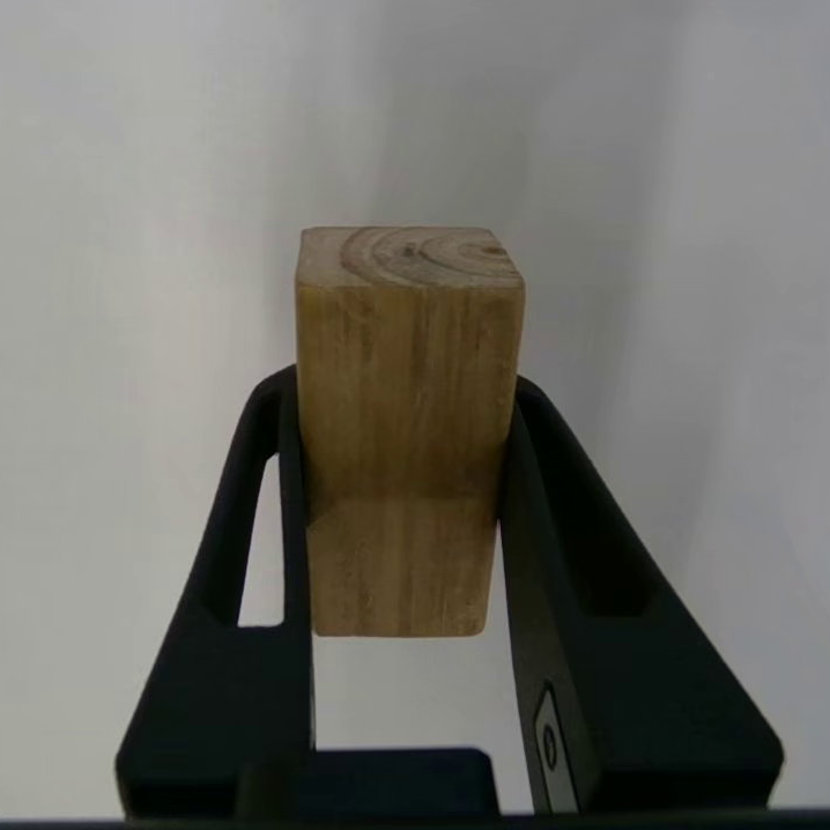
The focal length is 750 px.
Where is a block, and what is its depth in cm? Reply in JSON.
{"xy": [406, 343], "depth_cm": 10.1}
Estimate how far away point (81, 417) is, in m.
0.194
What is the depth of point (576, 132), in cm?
16.2
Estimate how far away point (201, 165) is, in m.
0.168
